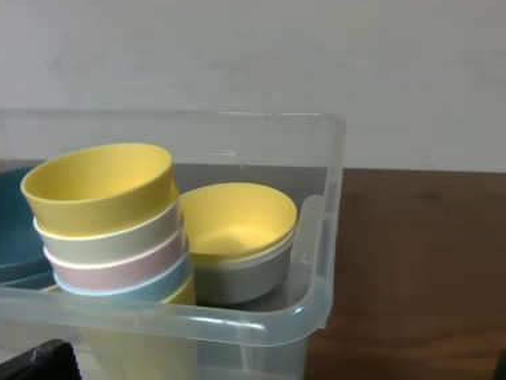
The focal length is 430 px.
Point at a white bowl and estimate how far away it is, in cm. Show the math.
Location: (109, 247)
Opposite edges: (44, 244), (179, 226)
Apparent size = √((179 − 44)² + (244 − 226)²) = 136 px
Actual size ≈ 6.4 cm
Distance = focal length × actual size ÷ apparent size = 430 × 6.4 ÷ 136 = 20.2 cm
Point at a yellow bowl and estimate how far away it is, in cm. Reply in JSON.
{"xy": [239, 214], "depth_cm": 40.9}
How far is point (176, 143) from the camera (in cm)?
41.1
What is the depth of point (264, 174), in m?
0.41
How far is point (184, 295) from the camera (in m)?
0.24
